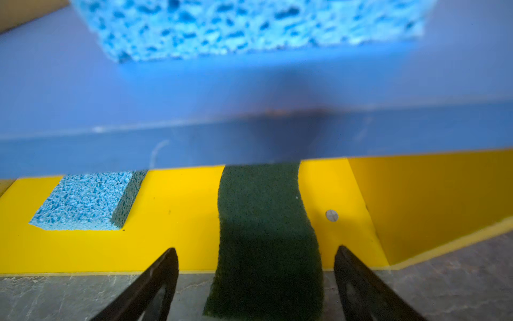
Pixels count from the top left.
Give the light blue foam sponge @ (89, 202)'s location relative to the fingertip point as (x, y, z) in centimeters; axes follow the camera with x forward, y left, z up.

6.8, 14.5, 1.1

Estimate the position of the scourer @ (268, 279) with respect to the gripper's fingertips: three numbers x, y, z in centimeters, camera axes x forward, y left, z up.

1.7, -1.1, -2.1

